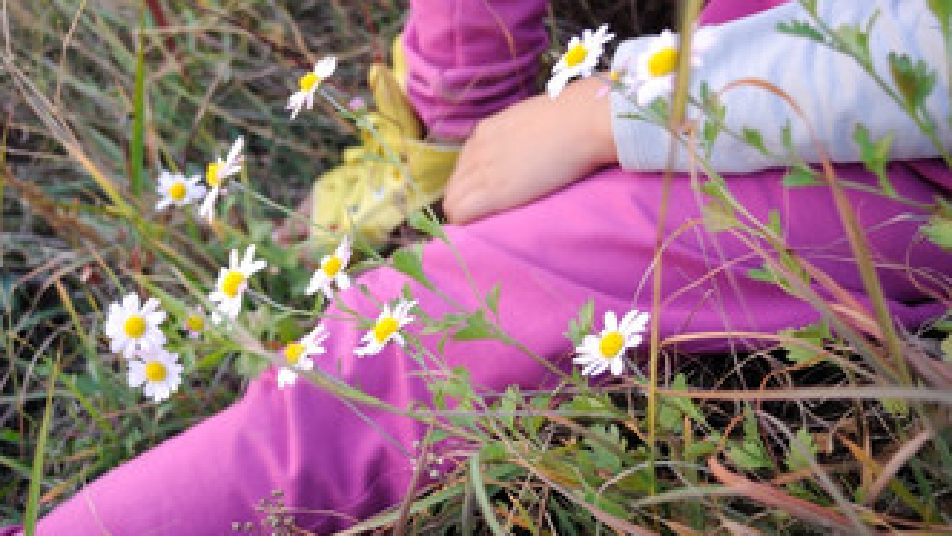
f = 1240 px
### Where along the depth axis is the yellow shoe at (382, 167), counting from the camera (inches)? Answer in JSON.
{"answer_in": 31}

